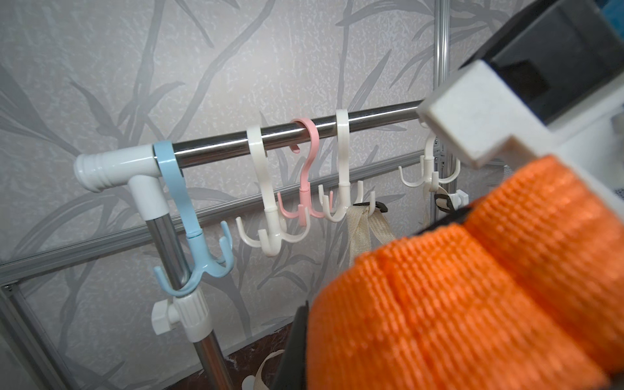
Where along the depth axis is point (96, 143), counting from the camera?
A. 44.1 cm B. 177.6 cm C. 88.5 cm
A.
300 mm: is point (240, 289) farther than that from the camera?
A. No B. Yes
B.
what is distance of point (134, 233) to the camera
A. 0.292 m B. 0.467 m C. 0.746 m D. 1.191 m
B.
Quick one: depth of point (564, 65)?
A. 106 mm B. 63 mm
B.
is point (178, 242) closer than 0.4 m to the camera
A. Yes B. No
A.
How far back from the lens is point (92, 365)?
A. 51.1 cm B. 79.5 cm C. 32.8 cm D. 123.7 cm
A.
